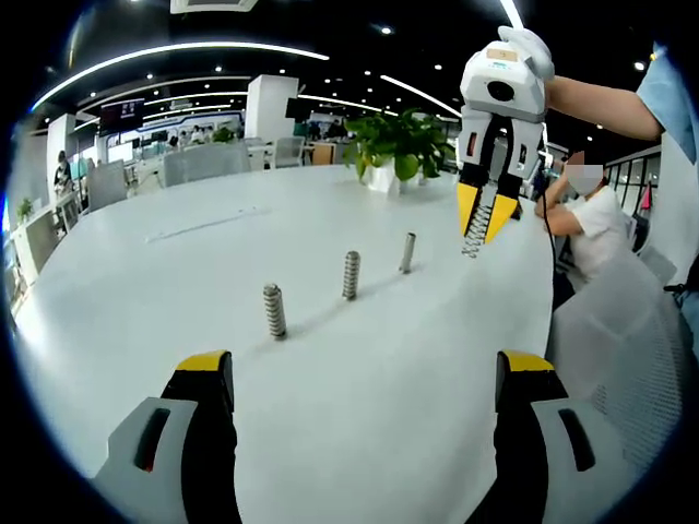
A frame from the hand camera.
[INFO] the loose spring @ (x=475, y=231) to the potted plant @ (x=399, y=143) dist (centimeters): 51.2
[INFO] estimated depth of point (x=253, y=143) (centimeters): 303.0
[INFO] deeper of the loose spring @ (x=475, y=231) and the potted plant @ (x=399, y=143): potted plant
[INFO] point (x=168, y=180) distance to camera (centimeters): 72.1
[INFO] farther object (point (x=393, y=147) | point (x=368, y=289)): point (x=393, y=147)
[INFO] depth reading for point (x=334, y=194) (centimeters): 66.3
